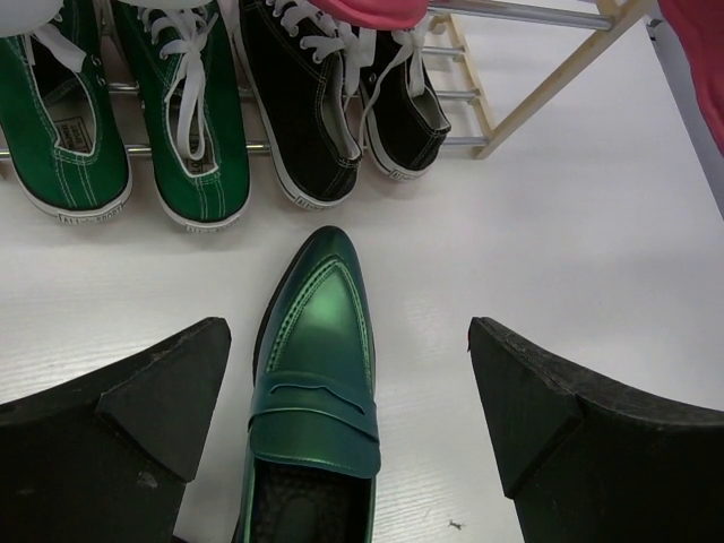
Of the black sneakers seen at (307, 102) and the point at (471, 18), the lower depth value goes to the black sneakers seen at (307, 102).
The Euclidean distance from the black sneakers seen at (307, 102) to the green loafer seen at (315, 375) measures 20.5 cm.
The point at (380, 36) and the point at (83, 204) sit about 26.3 cm from each other.
From the lens, the green loafer seen at (315, 375) is about 29.7 cm away.
